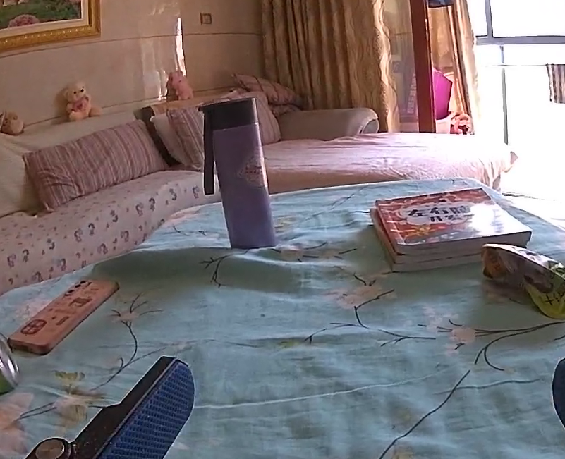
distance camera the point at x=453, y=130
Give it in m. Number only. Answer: 3.34
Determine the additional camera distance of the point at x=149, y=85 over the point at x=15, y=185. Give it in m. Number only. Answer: 0.70
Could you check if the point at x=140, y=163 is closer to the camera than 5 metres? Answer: yep
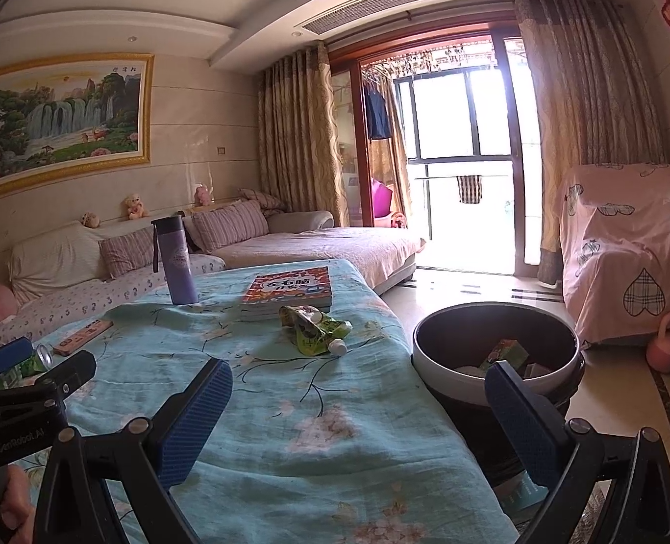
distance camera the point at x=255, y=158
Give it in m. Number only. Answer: 3.07
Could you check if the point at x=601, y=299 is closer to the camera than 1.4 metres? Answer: yep
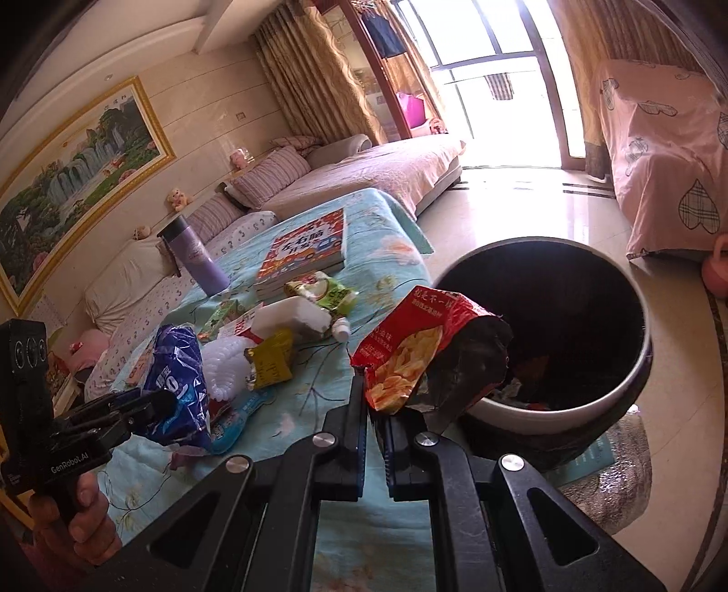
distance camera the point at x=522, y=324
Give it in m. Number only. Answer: 0.29
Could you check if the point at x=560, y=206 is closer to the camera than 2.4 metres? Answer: yep
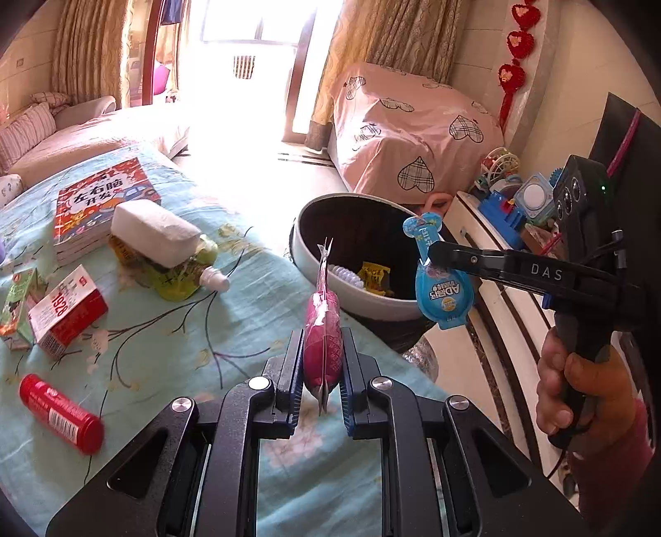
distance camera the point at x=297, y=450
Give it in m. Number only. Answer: 0.14
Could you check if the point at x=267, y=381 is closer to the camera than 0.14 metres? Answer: yep
